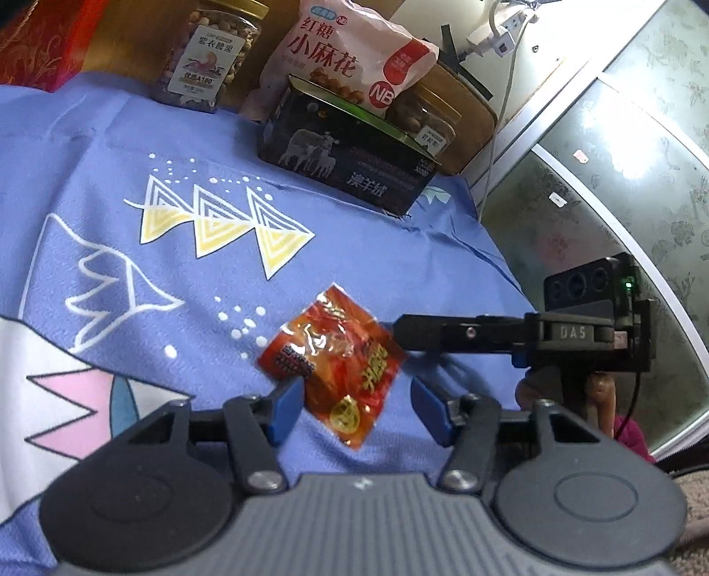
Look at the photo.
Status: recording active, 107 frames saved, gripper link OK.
<question>Depth to the spot at (437, 77), please.</question>
<answer>approximately 47.9 cm</answer>
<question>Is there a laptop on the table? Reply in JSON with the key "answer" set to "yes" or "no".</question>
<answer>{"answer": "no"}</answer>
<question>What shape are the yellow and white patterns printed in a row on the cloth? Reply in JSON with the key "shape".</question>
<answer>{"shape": "triangle"}</answer>
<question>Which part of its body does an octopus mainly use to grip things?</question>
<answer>Its suckered arms</answer>
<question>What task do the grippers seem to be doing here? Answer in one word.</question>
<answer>Grasping</answer>
<question>Would you say the small red snack packet at (336, 359) lies more than 9 cm from where the camera is? Answer yes or no.</question>
<answer>yes</answer>
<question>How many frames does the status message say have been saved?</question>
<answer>The status message says 107 frames have been saved.</answer>
<question>I want to know how far the spot at (202, 344) is from the camera.</question>
<answer>approximately 14.2 cm</answer>
